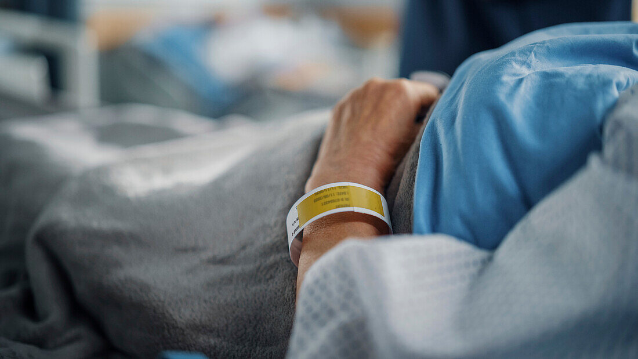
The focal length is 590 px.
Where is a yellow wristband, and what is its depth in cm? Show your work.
Pixel: (330, 206)
Endpoints: (286, 225), (380, 193)
Span in the image = sqrt((380 - 286)^2 + (225 - 193)^2) = 99 px
Actual span: about 7.5 cm
Depth = focal length * actual span / span in the image = 590 * 7.5 / 99 = 44.7 cm
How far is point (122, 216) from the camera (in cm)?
58.9
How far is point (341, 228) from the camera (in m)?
0.431
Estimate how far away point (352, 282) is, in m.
0.347
